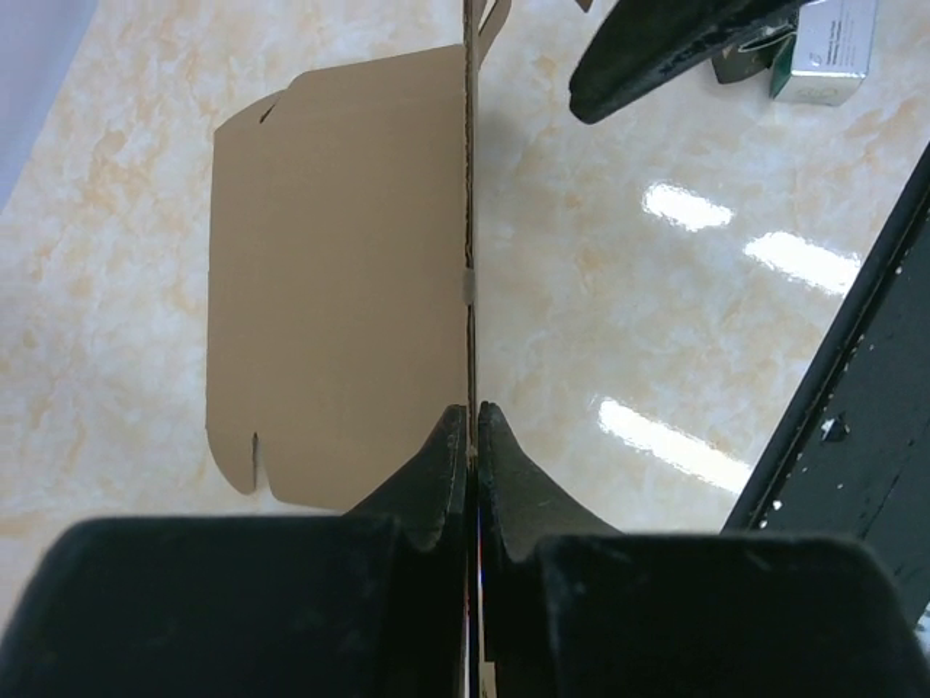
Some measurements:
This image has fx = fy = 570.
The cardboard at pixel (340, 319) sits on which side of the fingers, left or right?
Left
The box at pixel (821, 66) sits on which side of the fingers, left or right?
Right
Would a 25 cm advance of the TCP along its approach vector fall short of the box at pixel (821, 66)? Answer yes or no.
Yes
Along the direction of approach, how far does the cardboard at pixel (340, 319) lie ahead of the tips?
0.227 m
